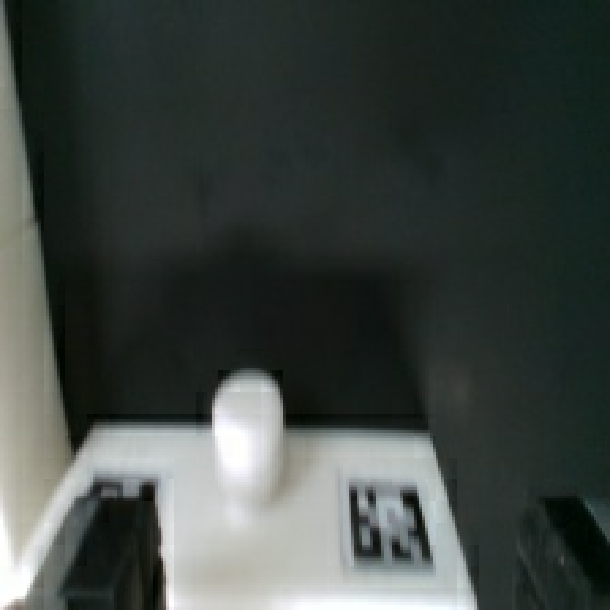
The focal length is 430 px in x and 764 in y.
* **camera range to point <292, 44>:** 12.2 centimeters
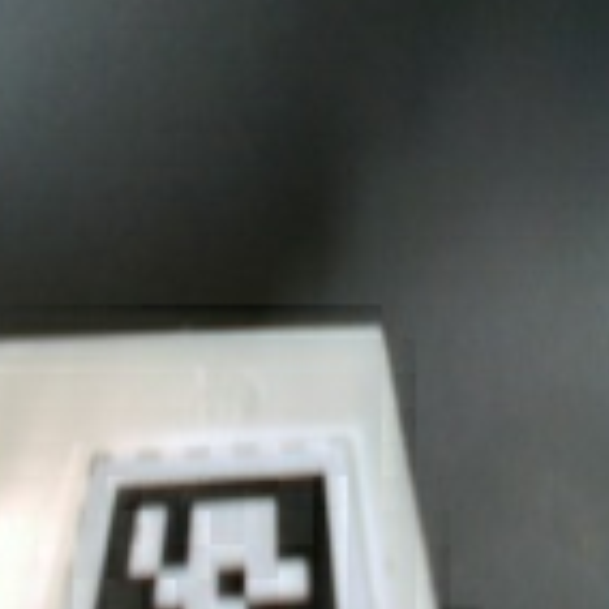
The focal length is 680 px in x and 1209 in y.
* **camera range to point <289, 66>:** 10.1 centimeters
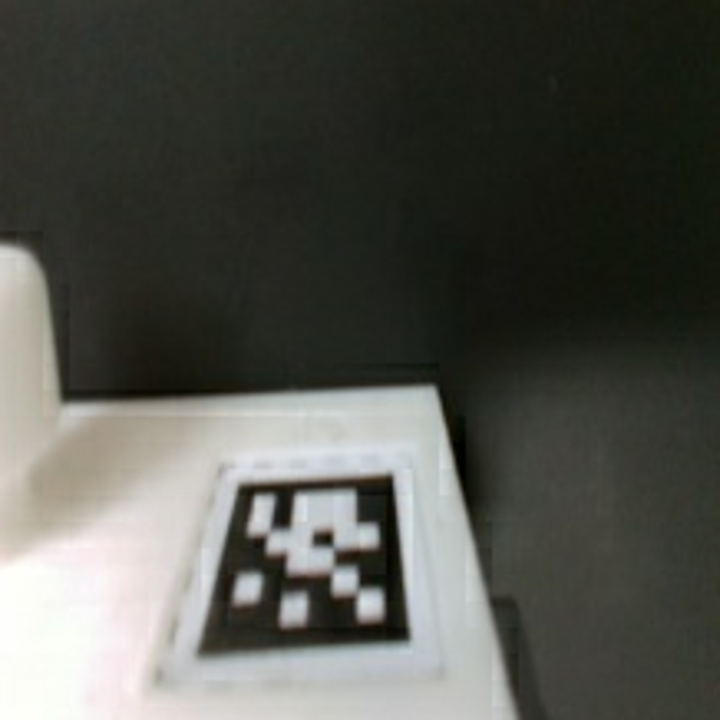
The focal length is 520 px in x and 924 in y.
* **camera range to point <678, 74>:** 7.6 centimeters
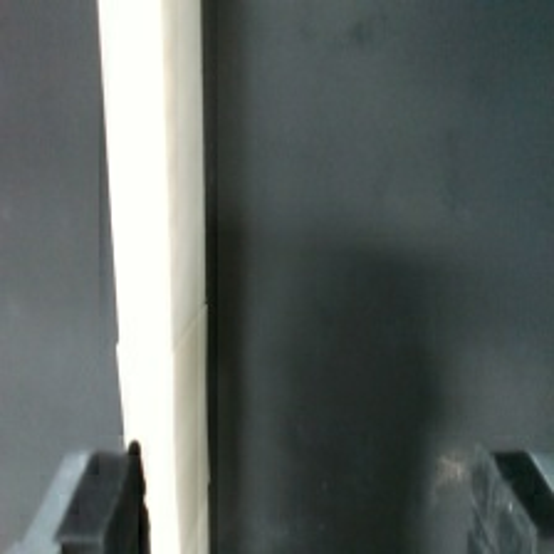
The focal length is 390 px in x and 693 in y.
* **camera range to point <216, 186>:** 15.5 centimeters
